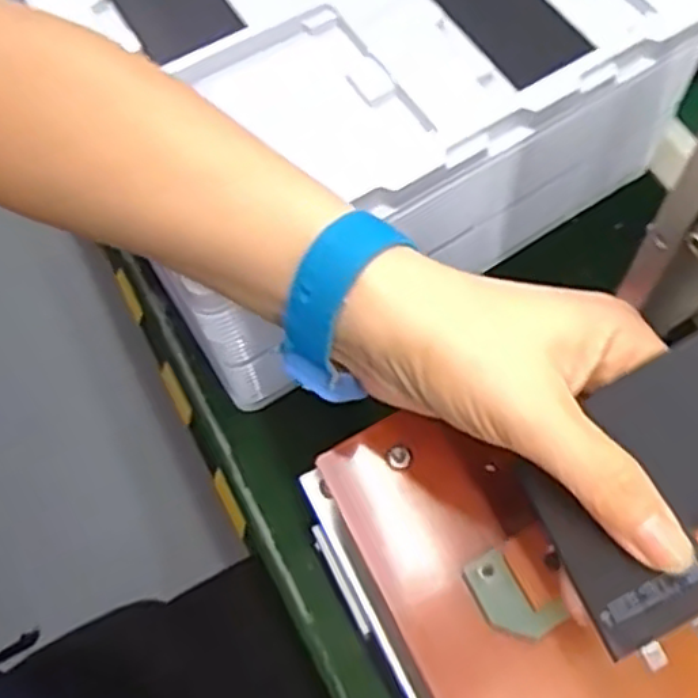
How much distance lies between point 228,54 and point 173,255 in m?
0.13

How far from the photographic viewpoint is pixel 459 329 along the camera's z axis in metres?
0.25

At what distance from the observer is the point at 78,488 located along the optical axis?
0.84 metres

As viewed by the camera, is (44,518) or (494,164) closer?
(494,164)

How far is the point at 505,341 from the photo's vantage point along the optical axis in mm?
247

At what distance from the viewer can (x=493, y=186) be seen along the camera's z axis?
1.246 ft

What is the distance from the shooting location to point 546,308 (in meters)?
0.26

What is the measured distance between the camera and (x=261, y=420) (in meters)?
0.45

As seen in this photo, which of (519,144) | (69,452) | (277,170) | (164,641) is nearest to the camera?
(277,170)

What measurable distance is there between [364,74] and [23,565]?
0.64 metres

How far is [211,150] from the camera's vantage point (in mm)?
281

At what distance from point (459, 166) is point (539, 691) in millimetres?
199

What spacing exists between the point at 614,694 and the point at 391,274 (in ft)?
0.52

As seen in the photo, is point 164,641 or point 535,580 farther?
point 164,641

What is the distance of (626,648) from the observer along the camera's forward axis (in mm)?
238

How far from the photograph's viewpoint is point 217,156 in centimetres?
28.0

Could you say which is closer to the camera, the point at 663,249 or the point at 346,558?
the point at 663,249

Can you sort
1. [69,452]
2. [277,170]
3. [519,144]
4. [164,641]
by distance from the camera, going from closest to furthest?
[277,170] → [519,144] → [164,641] → [69,452]

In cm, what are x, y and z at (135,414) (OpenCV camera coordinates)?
(-19.8, 5.6, 82.8)

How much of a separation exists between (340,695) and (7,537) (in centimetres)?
53.8

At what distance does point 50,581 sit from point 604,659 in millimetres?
686

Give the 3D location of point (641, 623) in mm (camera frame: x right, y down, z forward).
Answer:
(81, 74, 237)

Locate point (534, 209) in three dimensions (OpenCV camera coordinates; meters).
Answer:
(0.099, -0.074, 0.429)
